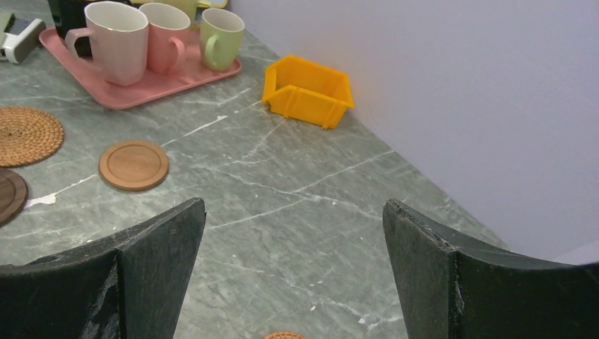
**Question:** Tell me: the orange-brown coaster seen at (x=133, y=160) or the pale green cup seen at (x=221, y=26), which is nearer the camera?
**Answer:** The orange-brown coaster

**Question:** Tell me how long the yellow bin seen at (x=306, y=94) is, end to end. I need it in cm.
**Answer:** 19.0 cm

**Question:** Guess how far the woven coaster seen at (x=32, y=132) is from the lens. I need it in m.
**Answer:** 0.415 m

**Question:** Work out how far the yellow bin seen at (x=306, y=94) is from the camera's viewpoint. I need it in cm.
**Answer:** 59.3 cm

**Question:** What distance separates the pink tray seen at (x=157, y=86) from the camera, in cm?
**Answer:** 55.7 cm

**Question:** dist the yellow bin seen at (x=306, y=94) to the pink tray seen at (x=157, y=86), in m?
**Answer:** 0.276 m

